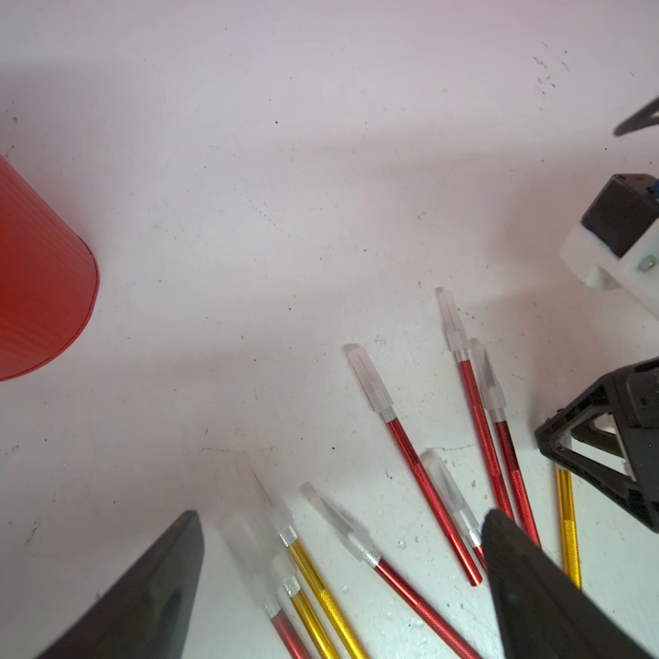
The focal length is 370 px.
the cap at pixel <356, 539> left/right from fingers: 0.8 centimetres to the right
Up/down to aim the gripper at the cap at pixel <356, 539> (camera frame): down
